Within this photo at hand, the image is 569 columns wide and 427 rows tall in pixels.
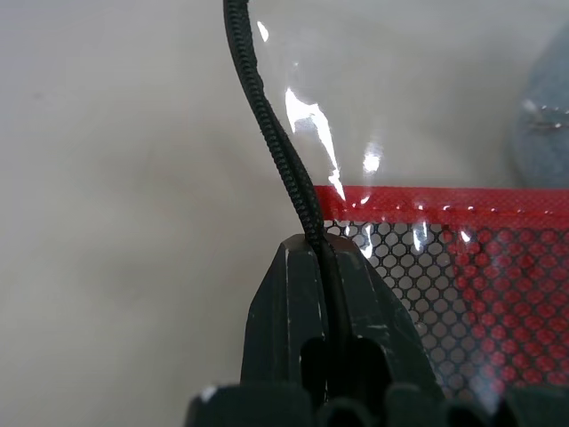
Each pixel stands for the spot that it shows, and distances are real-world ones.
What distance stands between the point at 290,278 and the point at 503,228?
0.236ft

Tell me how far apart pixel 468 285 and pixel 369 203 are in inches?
1.48

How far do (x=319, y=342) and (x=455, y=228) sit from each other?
64 mm

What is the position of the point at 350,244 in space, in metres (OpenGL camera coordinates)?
(0.015, -0.007, -0.082)

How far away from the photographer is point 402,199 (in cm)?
10.2

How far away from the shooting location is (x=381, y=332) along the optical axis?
0.061 meters

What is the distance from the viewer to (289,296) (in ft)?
0.216

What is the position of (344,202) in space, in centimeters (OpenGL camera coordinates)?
(1.7, 0.4, -10.3)

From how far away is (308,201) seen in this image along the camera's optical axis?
0.286 feet

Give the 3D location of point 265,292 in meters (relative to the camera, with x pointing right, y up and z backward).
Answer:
(-0.004, -0.015, -0.069)

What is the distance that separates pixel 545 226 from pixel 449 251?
0.030 m

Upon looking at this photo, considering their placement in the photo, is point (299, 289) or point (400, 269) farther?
point (400, 269)

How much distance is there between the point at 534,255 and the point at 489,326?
0.081 feet

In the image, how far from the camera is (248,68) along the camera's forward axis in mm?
78

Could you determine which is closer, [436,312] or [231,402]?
[231,402]

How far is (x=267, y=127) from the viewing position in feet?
0.274

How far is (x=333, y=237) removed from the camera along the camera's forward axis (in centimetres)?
8.6

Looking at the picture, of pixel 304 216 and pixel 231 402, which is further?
pixel 304 216

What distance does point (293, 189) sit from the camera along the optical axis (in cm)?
8.7

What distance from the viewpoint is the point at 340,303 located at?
0.066m

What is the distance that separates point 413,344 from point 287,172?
0.047 meters
